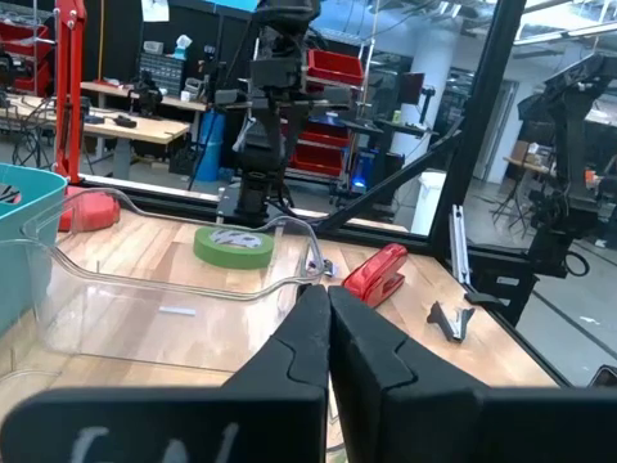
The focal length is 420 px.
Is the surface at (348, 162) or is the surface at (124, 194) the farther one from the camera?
The surface at (348, 162) is farther.
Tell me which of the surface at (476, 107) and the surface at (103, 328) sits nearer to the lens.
That's the surface at (103, 328).
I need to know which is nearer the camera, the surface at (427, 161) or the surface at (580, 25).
Closer: the surface at (427, 161)
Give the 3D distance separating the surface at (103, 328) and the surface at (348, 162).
Somewhere around 4.030 m.
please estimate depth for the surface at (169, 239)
Estimated at 0.635 m.
